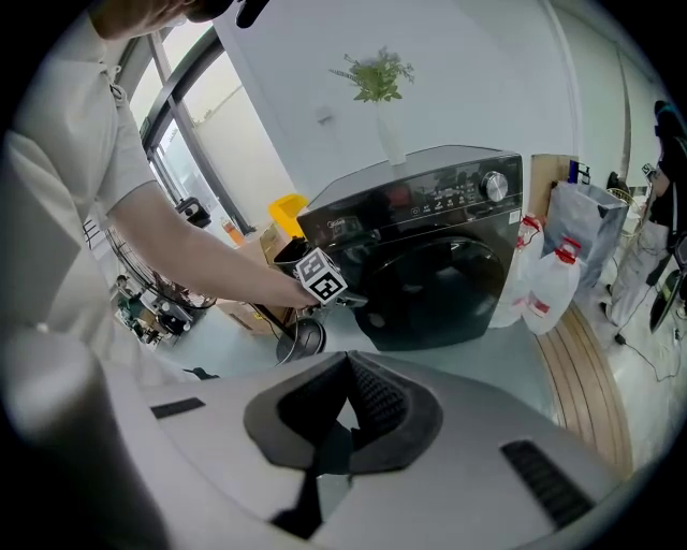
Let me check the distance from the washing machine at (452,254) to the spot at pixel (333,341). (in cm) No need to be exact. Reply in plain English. Around 92 cm.
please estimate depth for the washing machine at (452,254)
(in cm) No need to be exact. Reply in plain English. That's 38 cm.
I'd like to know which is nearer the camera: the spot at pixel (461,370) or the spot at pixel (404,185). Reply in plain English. The nearer one is the spot at pixel (404,185).
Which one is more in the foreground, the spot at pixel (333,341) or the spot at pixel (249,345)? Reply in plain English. The nearer one is the spot at pixel (333,341).
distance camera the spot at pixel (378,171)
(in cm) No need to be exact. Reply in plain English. 47 cm.
